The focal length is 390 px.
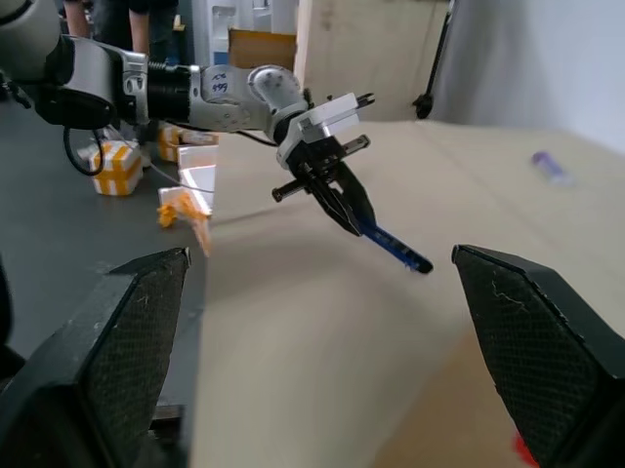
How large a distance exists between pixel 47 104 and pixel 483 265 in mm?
342

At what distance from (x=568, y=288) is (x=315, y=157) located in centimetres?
29.0

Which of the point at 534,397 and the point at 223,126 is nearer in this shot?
the point at 534,397

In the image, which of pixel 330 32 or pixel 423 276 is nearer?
pixel 423 276

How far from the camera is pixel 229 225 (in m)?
0.42

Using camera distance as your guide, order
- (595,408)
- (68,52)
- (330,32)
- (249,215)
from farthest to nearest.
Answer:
(330,32), (249,215), (68,52), (595,408)

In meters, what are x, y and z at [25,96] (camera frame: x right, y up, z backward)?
(-0.221, 0.105, -0.302)

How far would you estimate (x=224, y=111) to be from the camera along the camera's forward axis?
36.5 centimetres

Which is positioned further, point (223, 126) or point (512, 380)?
point (223, 126)

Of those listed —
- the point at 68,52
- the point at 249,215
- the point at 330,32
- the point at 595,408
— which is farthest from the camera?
the point at 330,32

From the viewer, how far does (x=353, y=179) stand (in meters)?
0.36

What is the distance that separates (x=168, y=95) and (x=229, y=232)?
0.15 m

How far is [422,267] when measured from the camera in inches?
14.17

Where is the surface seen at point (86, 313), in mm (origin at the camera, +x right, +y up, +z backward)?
(-37, -14, -64)

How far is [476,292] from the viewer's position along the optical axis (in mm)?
91

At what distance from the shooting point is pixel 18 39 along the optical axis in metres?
0.25

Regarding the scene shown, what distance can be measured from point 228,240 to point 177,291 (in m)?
0.31

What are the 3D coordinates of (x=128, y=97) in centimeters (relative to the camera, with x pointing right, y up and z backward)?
(-15.5, 11.6, -33.5)

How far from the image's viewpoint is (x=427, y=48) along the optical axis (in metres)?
1.15

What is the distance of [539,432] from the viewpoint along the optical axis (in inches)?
2.63

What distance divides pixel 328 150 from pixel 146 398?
0.980 feet

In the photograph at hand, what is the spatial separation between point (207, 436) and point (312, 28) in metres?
1.09

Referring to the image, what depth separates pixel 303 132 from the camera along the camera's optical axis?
342mm
